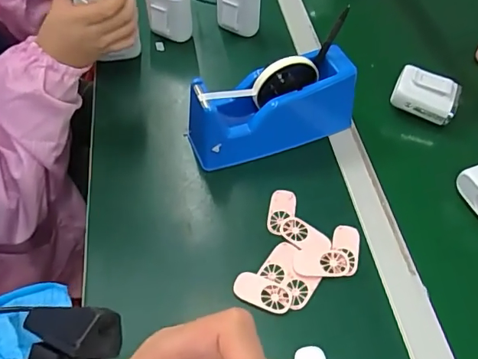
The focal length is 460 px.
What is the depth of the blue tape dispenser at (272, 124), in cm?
55.3
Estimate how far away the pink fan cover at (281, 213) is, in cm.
51.9
